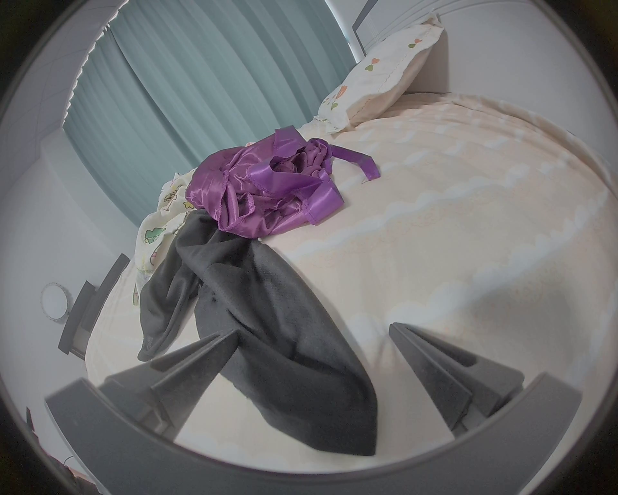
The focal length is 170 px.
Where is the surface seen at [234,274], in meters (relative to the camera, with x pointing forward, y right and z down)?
(0.121, -0.056, 0.020)

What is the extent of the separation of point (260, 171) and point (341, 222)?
102mm

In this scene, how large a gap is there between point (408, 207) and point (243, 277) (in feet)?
0.475

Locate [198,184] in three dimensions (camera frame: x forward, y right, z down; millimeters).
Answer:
(185, -143, -82)

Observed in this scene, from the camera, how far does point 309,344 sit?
86 mm

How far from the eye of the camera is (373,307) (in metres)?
0.090

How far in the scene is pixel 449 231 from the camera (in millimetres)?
95

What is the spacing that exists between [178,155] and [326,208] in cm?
188.3

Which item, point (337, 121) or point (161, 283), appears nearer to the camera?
point (161, 283)

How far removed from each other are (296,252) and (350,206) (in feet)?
0.223

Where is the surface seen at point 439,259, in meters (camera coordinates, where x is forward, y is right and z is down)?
(0.088, 0.082, 0.007)

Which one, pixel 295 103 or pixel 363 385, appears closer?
pixel 363 385

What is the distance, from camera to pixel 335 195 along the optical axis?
0.154m

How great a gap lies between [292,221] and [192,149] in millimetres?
1728

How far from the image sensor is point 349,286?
10.6 centimetres

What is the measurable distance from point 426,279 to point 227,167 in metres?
0.251

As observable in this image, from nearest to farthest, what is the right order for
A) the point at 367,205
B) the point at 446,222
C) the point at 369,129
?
1. the point at 446,222
2. the point at 367,205
3. the point at 369,129

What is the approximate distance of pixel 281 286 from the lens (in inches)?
4.63

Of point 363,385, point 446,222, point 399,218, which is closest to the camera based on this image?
point 363,385

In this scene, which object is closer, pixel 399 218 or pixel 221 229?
pixel 399 218

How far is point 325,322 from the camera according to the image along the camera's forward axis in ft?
0.296

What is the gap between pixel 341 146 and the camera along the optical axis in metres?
0.279

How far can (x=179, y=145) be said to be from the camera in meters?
1.163
